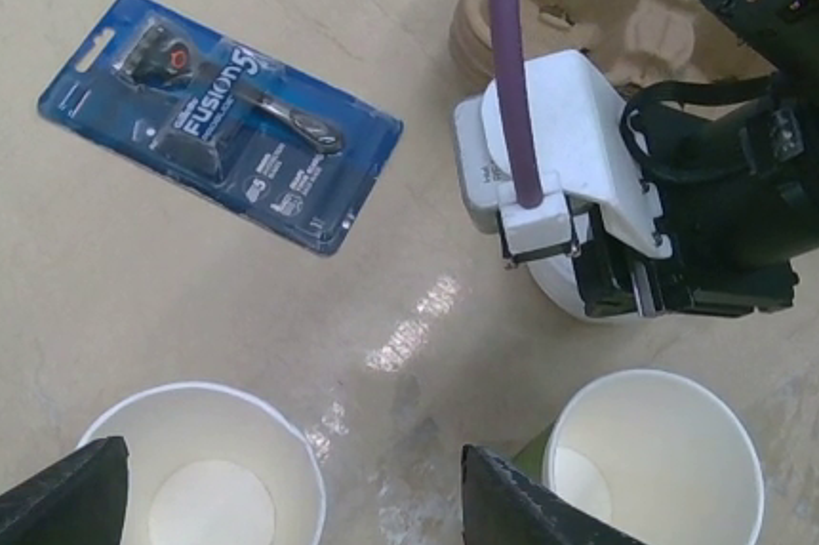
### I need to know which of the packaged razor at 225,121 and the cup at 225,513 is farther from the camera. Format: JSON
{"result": "packaged razor"}

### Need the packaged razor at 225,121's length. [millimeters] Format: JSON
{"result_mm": 198}

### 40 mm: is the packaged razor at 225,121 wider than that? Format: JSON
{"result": true}

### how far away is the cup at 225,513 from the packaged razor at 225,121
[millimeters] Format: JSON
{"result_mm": 214}

